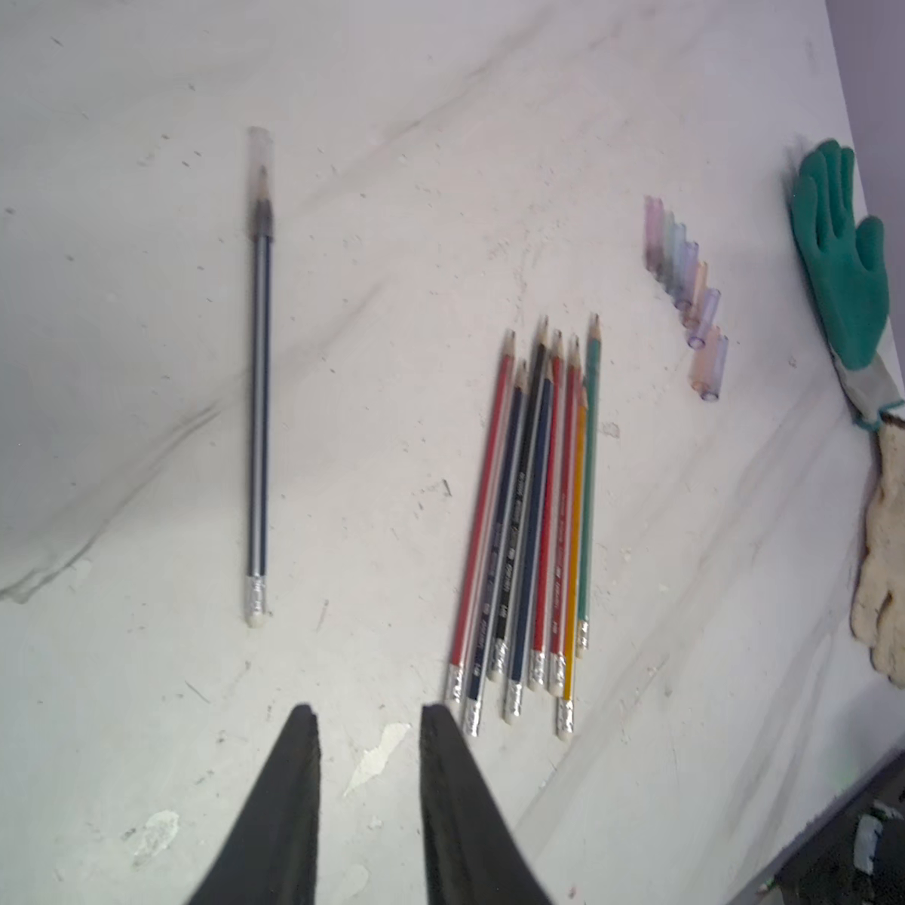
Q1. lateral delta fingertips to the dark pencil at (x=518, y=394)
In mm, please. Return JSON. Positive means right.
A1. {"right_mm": 77}

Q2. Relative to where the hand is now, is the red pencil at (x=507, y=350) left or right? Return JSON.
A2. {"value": "right"}

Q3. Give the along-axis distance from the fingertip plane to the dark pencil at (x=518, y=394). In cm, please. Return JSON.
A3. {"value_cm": 20.0}

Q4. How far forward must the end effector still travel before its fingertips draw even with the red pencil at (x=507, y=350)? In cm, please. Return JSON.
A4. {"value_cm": 21.2}

